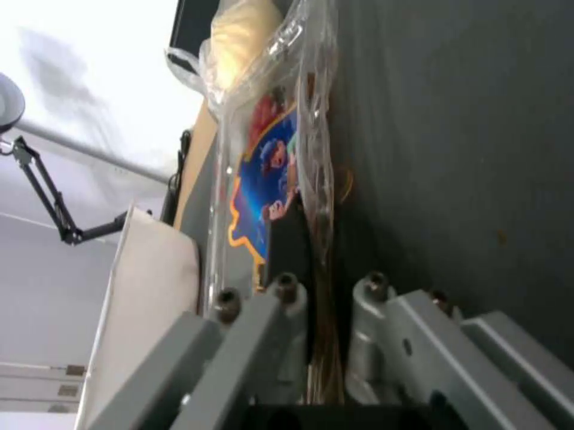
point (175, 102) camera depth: 0.757 metres
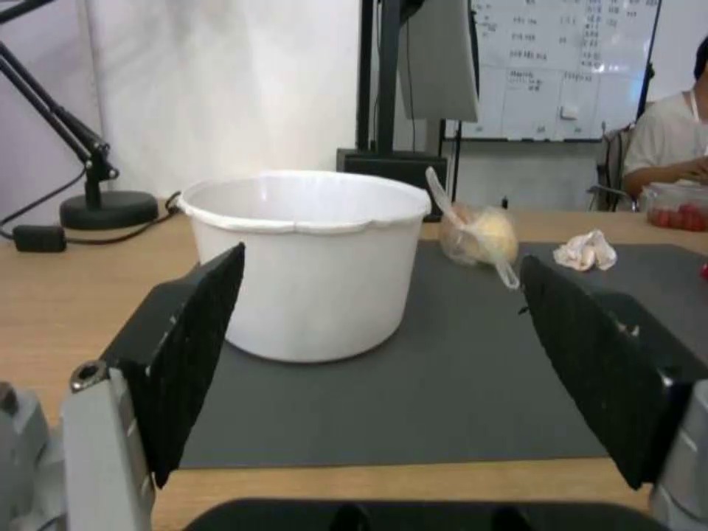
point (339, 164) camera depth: 0.694 metres
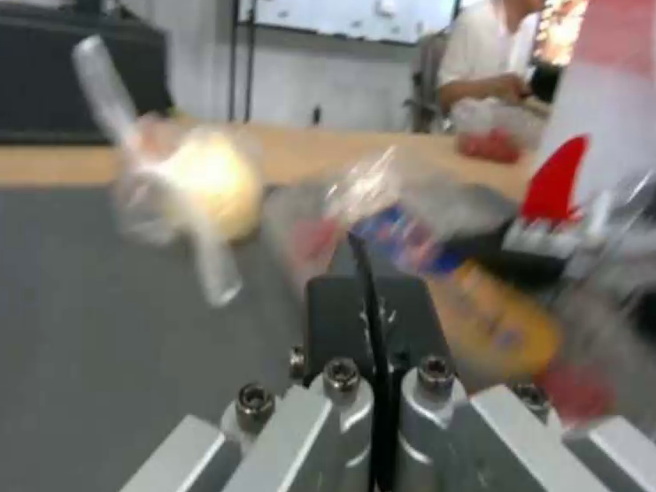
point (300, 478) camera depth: 0.071 metres
